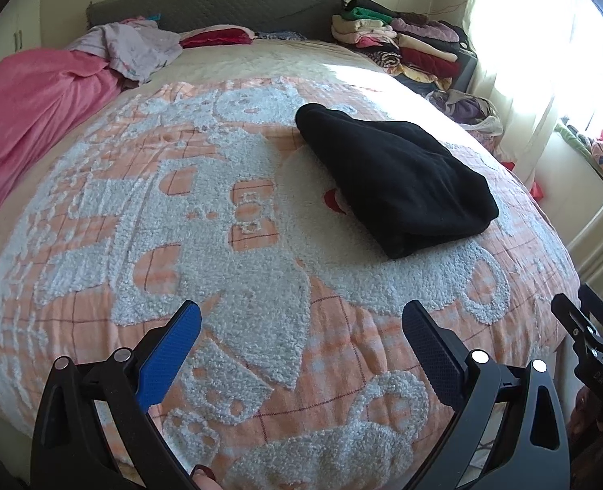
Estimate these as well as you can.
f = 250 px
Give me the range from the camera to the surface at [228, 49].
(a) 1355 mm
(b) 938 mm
b
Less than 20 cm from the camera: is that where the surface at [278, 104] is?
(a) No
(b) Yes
a
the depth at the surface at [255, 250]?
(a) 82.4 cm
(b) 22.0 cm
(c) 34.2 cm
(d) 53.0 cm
b
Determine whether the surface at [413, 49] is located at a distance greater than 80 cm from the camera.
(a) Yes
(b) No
a
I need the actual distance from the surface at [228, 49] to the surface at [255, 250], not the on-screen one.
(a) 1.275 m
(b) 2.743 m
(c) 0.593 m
a
